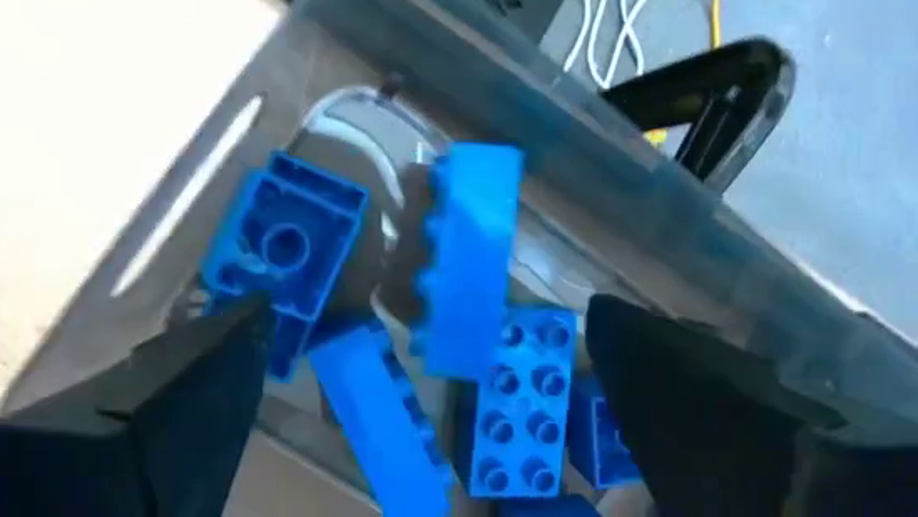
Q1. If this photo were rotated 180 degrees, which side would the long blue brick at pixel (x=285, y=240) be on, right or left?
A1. right

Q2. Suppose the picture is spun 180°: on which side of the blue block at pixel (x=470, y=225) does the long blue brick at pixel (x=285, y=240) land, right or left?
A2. right

